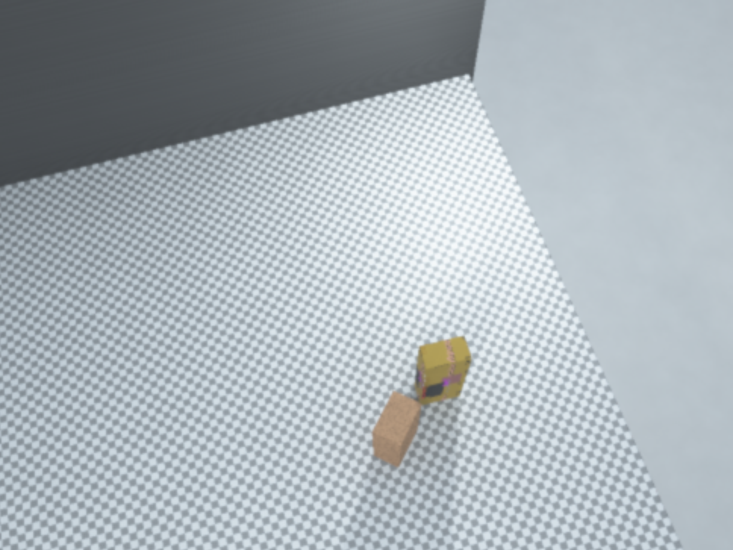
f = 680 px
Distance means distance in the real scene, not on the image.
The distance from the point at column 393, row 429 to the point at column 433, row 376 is 95 mm.
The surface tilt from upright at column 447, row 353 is 90 deg.
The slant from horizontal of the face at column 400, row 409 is 0 deg.
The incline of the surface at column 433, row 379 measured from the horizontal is 90 deg.
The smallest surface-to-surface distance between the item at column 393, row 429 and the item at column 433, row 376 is 36 mm.
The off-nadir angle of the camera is 28 deg.
